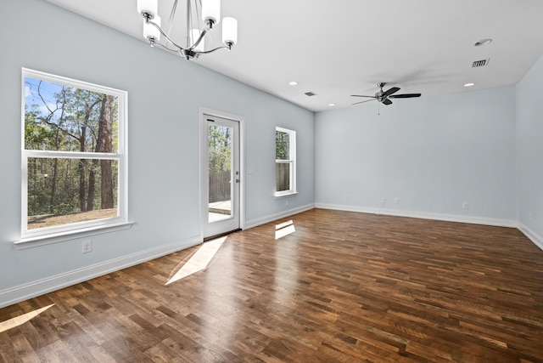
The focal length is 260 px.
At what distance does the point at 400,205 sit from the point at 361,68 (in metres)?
3.71

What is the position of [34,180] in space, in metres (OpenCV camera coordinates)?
(-2.30, -0.01, 2.55)

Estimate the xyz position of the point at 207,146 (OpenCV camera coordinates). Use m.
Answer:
(-1.05, -0.57, 4.28)

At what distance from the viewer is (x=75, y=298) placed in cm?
245

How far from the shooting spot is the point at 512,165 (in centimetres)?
528

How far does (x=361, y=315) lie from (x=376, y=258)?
1.54 m

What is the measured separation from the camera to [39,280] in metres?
2.52

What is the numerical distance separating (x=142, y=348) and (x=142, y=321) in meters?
0.34

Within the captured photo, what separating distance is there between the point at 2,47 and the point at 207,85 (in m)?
2.38

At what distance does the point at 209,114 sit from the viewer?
4320 mm

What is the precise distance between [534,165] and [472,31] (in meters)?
2.59

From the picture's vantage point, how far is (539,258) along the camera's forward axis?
11.4 ft

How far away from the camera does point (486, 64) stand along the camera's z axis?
4.10 meters

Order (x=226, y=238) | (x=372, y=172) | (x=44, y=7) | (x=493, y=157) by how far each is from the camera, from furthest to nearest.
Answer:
(x=372, y=172), (x=493, y=157), (x=226, y=238), (x=44, y=7)

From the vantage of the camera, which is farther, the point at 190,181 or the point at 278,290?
the point at 190,181

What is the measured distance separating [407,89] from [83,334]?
626 centimetres

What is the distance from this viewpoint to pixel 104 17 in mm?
2816

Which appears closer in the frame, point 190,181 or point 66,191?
point 66,191

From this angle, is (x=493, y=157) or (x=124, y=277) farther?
(x=493, y=157)

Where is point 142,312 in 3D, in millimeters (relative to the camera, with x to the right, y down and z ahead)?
(-1078, 1096, 2199)

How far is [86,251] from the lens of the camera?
285 centimetres

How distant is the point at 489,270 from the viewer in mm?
3070

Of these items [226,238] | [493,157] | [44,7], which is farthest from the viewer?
[493,157]
